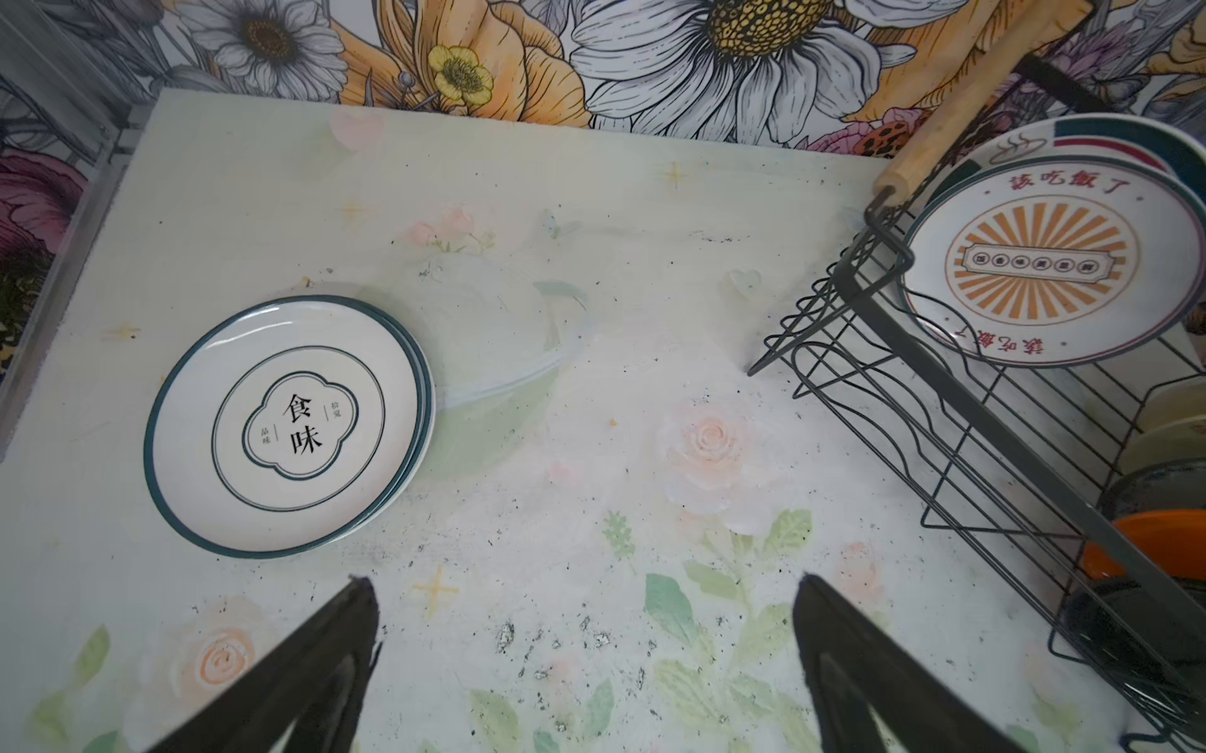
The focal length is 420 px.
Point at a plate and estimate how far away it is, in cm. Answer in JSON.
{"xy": [295, 406], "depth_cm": 32.3}
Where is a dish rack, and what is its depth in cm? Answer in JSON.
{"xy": [1002, 443], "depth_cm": 23.2}
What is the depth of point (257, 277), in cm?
37.1
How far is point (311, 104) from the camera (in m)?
0.437
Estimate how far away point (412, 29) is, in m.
0.381
